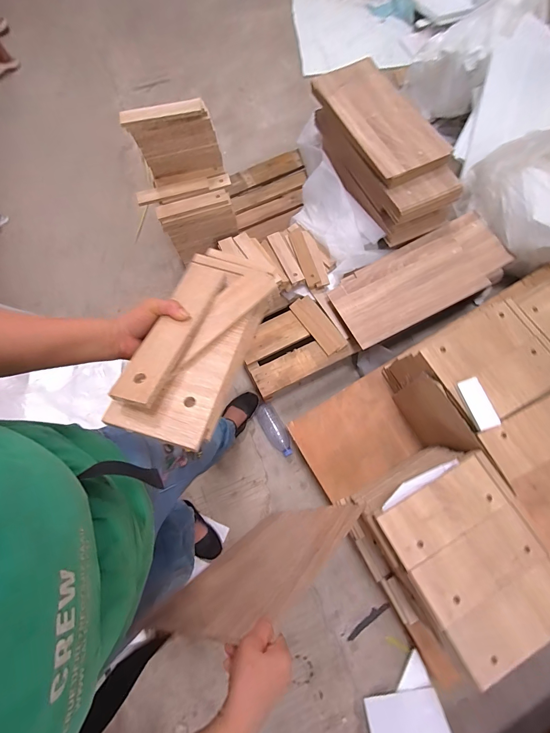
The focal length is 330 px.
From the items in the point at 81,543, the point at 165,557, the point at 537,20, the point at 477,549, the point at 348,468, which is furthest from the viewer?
the point at 537,20

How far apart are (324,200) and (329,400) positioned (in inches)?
28.97

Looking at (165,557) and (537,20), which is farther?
(537,20)

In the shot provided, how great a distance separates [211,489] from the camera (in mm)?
1145

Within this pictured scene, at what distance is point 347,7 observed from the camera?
178.1cm

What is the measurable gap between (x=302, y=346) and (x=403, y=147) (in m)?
0.71

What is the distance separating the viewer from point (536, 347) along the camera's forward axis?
33.05 inches

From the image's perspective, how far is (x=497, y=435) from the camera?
0.79m

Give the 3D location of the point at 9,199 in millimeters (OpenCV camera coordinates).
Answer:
(-1268, -796, 1585)

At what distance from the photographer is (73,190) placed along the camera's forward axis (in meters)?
1.55

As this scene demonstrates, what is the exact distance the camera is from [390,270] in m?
1.17

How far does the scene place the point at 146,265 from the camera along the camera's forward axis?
4.909 ft

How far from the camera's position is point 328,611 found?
103.8 cm

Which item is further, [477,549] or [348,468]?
[348,468]

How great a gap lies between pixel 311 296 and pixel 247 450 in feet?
1.96

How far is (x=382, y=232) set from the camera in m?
1.21

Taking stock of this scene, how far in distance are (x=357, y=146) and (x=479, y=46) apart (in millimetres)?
616

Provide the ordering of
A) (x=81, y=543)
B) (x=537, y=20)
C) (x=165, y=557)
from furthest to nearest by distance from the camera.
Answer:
(x=537, y=20) > (x=165, y=557) > (x=81, y=543)

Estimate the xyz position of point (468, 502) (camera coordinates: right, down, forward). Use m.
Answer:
(0.438, 0.309, 0.750)

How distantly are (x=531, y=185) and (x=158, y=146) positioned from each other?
3.823ft

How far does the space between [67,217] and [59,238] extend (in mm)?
107

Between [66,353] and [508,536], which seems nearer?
[66,353]

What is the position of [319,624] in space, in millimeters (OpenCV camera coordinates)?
(137, 799, 1026)
